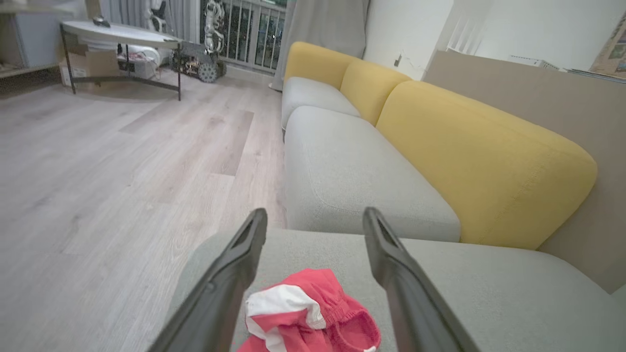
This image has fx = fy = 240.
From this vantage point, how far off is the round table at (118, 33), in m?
It's roughly 1.654 m from the lens.
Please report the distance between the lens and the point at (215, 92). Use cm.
Its depth is about 253.9 cm.
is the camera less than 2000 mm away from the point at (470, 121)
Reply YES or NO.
YES
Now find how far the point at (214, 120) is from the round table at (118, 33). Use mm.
roughly 856 mm
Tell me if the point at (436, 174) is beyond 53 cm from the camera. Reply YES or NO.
YES
